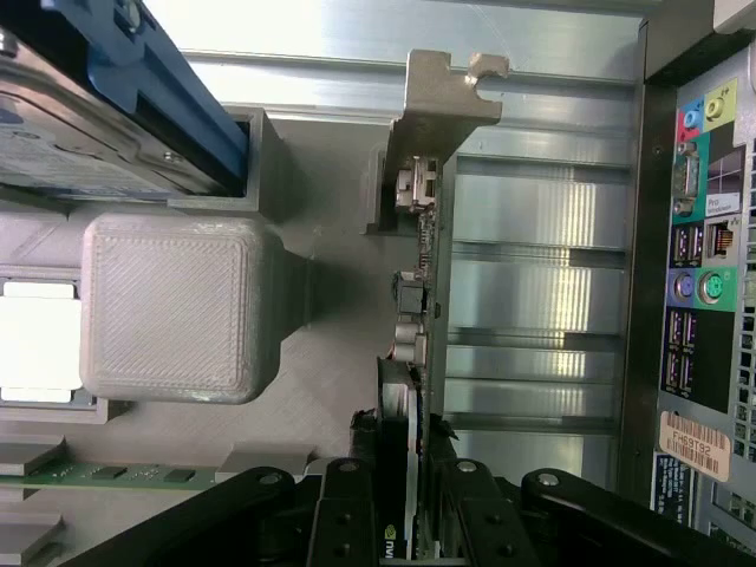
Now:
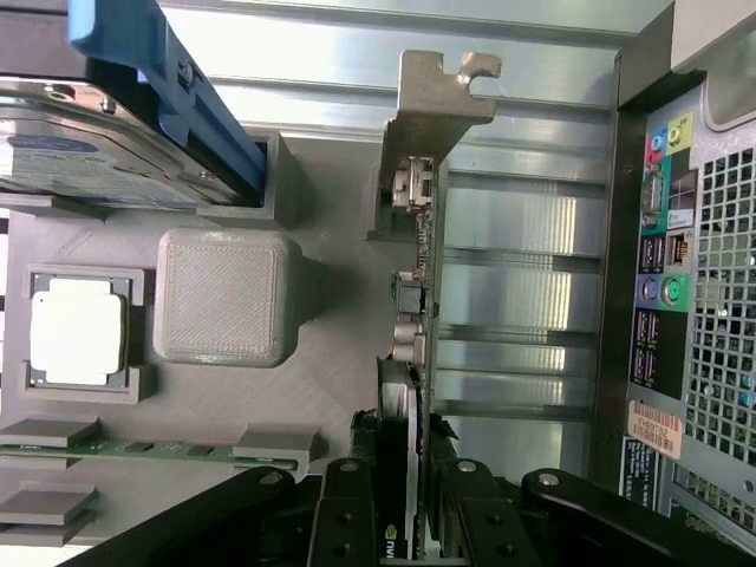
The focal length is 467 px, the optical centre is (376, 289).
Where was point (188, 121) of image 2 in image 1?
[135, 79]
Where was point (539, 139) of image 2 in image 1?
[553, 119]
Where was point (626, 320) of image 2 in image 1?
[656, 321]
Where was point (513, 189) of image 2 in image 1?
[526, 176]
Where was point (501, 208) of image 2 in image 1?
[513, 197]
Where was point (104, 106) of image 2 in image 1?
[1, 46]
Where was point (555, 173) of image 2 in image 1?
[572, 156]
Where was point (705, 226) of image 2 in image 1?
[754, 211]
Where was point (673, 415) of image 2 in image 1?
[718, 430]
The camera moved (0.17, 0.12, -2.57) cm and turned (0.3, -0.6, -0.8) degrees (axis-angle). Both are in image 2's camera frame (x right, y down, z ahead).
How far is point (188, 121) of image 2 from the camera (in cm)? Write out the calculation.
Match in image 1: (135, 79)
Lens distortion: small
Corrected for the turn = (135, 79) rotated by (-0.3, 0.6, 0.8) degrees = (145, 80)
Disparity in x = 145 - 188 = -43 px
Pixels from centre = 145 - 376 = -231 px
Depth = (focal length · move right - pixels from centre · move ahead) / disparity = (467 · 0.17 - (-231) · (-2.57)) / (-43) = (79.39 - 593.67) / (-43) = -514.28 / (-43) = 12.0 cm
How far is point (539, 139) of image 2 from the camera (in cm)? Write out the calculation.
Match in image 1: (553, 119)
Lens distortion: small
Corrected for the turn = (553, 119) rotated by (-0.3, 0.6, 0.8) degrees = (561, 124)
Disparity in x = 561 - 539 = 22 px
Pixels from centre = 561 - 376 = 185 px
Depth = (focal length · move right - pixels from centre · move ahead) / disparity = (467 · 0.17 - 185 · (-2.57)) / 22 = (79.39 - (-475.45)) / 22 = 554.84 / 22 = 25.2 cm
